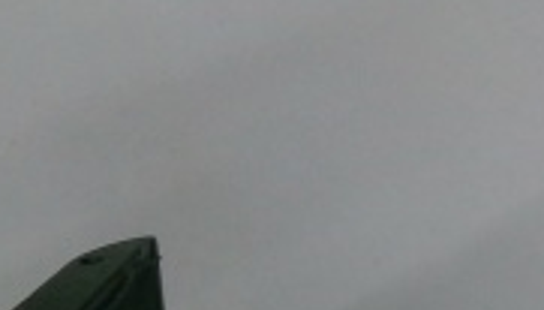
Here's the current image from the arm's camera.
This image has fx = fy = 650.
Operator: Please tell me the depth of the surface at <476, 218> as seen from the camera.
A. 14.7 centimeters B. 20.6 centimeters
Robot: A
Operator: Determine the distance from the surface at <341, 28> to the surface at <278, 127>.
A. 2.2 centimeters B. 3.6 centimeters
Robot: B
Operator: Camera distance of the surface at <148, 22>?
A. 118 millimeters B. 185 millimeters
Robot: B
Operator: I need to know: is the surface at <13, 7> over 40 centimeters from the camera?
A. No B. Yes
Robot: A
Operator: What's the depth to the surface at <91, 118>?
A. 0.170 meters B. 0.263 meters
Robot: A
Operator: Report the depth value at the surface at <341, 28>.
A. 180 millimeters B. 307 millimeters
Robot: A
